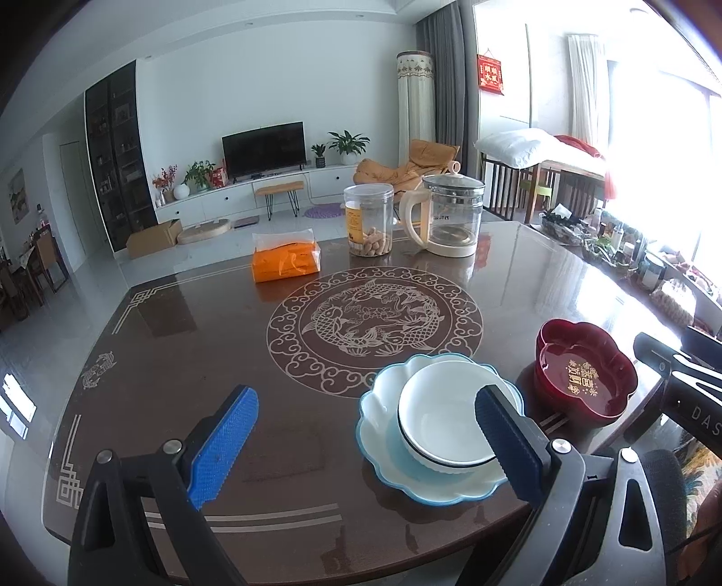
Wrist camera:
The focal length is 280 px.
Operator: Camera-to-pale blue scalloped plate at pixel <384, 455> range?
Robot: about 24.2 cm
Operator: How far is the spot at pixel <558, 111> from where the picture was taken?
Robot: about 202.2 cm
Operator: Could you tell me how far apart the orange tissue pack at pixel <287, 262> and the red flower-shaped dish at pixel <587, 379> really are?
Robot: about 58.8 cm
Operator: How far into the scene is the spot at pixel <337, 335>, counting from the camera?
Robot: about 43.3 cm
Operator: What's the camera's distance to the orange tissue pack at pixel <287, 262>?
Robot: about 56.6 cm
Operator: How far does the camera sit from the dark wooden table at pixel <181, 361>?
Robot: about 38.8 cm
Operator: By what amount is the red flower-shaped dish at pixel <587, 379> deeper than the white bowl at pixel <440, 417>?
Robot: about 4.1 cm
